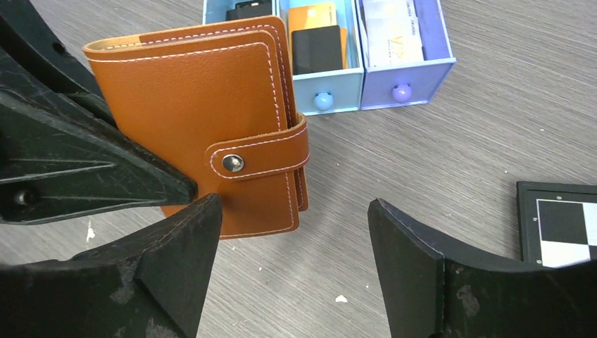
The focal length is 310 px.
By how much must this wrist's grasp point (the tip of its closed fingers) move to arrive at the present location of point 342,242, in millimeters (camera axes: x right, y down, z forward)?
(44, 54, 149)

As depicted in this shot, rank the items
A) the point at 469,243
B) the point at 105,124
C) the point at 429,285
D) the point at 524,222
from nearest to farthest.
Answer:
the point at 429,285
the point at 105,124
the point at 524,222
the point at 469,243

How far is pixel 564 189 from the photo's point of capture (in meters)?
0.265

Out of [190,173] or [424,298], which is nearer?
[424,298]

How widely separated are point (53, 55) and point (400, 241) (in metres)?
0.160

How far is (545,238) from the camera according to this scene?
0.258 meters

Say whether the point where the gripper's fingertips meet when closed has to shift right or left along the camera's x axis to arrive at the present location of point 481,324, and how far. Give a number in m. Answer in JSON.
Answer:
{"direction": "right", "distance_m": 0.040}

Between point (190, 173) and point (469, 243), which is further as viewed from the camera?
point (469, 243)

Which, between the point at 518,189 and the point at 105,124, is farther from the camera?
the point at 518,189

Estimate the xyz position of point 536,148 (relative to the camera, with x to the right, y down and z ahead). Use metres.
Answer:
(0.233, -0.021, 0.297)

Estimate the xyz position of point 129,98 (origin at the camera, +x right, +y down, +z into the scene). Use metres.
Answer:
(-0.068, -0.028, 0.120)

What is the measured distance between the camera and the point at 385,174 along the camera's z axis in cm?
31.0

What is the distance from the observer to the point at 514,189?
29.0cm

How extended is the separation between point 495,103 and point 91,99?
0.349m

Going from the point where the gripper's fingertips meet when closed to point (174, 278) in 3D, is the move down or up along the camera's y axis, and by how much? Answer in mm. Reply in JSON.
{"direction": "down", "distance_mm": 17}

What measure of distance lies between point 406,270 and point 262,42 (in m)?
0.092

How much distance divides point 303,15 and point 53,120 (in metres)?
0.293

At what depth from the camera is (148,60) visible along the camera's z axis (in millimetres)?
110

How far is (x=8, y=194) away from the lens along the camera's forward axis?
5.02 inches

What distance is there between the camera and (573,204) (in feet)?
0.859

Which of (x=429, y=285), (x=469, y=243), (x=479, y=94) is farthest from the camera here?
(x=479, y=94)

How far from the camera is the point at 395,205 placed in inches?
11.84

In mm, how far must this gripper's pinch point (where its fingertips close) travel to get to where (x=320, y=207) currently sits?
163

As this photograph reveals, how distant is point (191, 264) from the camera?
0.362 ft

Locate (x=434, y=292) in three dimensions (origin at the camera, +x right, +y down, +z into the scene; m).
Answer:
(0.035, 0.032, 0.078)

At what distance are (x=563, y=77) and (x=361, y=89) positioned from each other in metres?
0.217

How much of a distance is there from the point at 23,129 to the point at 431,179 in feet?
0.996
